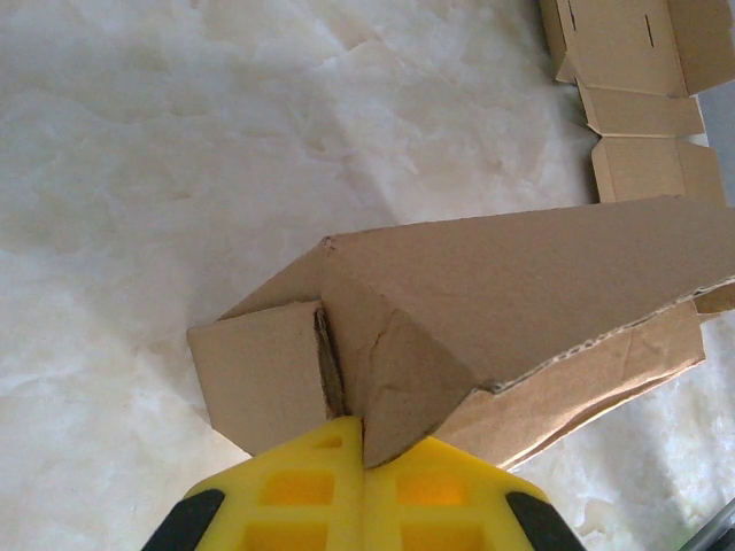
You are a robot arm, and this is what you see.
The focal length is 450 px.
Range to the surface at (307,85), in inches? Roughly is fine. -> 11 inches.
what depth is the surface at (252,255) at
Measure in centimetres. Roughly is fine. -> The surface at (252,255) sits about 24 centimetres away.
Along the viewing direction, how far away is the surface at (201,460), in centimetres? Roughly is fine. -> That's 22 centimetres.
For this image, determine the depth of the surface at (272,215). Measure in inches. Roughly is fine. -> It's 10 inches away.
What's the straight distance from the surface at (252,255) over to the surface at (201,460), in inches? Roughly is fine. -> The distance is about 4 inches.
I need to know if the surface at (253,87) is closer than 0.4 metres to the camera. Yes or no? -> yes
